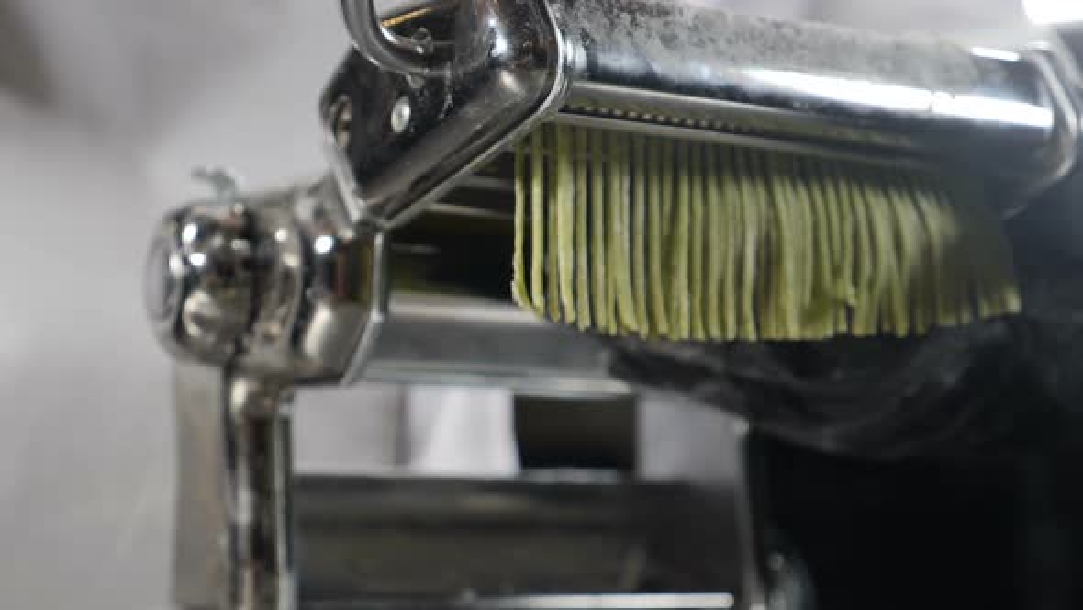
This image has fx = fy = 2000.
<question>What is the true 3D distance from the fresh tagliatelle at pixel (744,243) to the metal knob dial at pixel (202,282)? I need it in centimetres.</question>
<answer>They're about 15.2 centimetres apart.</answer>
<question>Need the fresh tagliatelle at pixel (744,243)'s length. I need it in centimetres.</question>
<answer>That's around 12.7 centimetres.</answer>
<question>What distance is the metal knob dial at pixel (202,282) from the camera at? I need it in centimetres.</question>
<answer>I'd estimate 55.4 centimetres.</answer>
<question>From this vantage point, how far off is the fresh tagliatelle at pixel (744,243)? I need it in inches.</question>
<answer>Depth: 20.1 inches.</answer>
